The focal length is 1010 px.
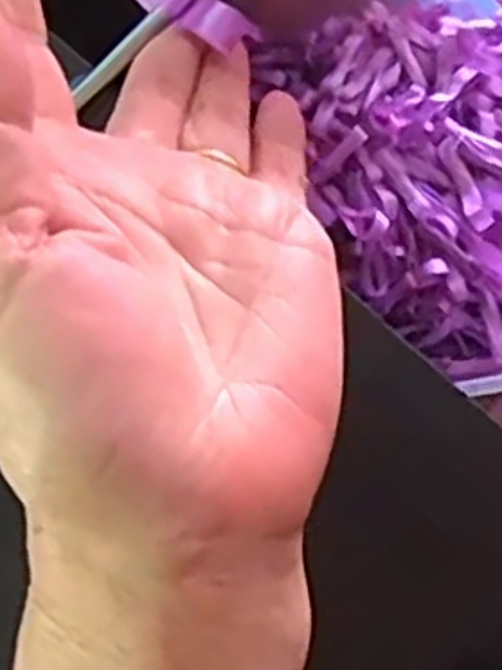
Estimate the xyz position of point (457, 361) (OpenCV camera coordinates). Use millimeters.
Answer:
(134, 17, 650)

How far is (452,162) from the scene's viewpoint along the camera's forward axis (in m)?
0.635

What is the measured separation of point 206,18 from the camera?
10.58 inches

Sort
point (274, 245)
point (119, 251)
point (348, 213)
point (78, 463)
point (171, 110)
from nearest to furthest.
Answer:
point (78, 463)
point (119, 251)
point (274, 245)
point (171, 110)
point (348, 213)

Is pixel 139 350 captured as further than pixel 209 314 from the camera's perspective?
No

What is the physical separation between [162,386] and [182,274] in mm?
35

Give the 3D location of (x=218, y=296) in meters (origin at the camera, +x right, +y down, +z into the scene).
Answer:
(-0.007, -0.008, 0.217)

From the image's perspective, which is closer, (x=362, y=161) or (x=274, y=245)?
(x=274, y=245)

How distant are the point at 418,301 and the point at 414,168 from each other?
84 mm

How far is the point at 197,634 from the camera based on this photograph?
0.195 metres

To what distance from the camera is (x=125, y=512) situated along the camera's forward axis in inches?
7.36

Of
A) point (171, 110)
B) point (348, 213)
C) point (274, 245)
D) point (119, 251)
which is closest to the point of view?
point (119, 251)

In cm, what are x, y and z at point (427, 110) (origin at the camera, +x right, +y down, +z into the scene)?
(11.2, -14.2, 63.8)

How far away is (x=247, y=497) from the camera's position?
19.8cm

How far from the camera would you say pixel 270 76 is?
2.214 feet

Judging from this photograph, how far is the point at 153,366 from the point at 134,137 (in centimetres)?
7.4

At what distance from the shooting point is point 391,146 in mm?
635

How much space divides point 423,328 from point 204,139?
401 mm

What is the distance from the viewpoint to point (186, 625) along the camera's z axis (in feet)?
0.635

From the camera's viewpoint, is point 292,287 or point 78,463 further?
point 292,287

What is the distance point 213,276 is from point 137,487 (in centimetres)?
5.4

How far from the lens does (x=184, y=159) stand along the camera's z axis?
0.784 ft

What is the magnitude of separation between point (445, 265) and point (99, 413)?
45.7 cm
